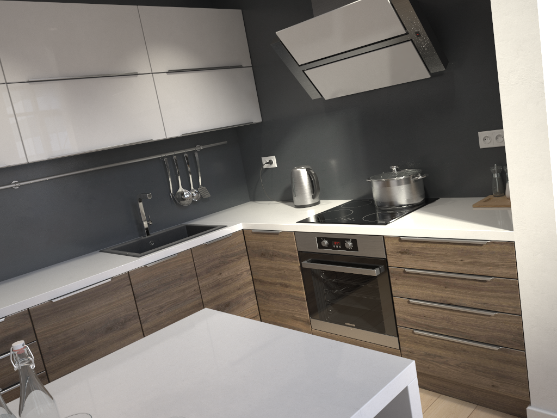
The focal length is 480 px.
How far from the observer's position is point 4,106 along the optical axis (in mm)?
2375

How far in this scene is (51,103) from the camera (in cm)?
253

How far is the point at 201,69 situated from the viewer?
10.5 ft

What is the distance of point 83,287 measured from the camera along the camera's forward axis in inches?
93.0

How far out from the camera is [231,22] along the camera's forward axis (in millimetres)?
3355

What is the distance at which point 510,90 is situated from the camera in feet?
5.72

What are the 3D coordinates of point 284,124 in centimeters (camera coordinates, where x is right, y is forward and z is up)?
(4, 341, 59)

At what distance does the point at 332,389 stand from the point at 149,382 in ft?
1.55

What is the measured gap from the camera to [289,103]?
3325 mm

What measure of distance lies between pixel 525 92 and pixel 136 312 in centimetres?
207

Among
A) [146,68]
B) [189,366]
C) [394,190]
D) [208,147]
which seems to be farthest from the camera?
[208,147]

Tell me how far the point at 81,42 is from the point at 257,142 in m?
1.43

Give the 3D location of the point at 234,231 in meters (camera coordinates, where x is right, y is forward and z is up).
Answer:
(-0.28, 3.01, -0.14)

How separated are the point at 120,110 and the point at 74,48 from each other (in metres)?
0.40

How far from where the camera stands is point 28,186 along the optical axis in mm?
2743

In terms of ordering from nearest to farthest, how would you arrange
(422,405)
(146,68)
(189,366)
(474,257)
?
(189,366) → (474,257) → (422,405) → (146,68)

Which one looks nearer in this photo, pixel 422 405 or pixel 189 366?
pixel 189 366

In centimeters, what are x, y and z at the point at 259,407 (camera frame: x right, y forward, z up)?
(-4, 101, -41)

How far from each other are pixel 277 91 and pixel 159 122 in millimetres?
882

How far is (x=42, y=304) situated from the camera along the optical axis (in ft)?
7.32

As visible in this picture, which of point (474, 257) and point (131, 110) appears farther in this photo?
point (131, 110)

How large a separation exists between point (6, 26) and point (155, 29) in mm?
840
